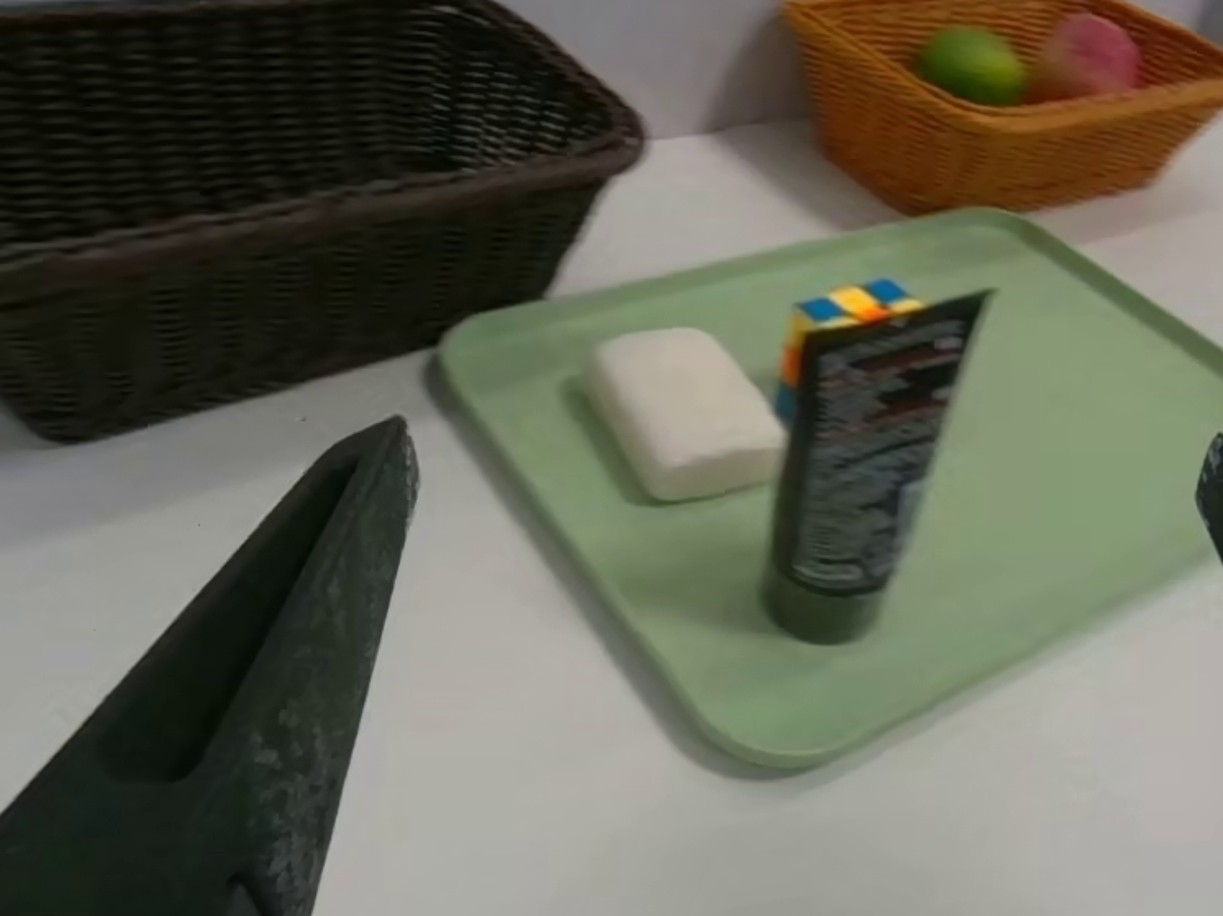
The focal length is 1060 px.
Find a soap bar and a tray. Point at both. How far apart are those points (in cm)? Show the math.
Soap bar: at (677, 399), depth ≈ 43.4 cm
Tray: at (1056, 530), depth ≈ 44.8 cm
Offset in the image plane ≈ 16.9 cm
Depth offset = 44.8 - 43.4 = 1.4 cm
Distance = √(offset in the image plane² + depth offset²) = √(16.9² + 1.4²) = 17.0 cm
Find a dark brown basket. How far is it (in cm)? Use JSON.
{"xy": [233, 222], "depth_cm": 36.1}
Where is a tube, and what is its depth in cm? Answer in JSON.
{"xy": [881, 369], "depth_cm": 32.5}
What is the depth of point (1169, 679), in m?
0.396
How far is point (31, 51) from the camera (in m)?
0.448
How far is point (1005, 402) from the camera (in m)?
0.512
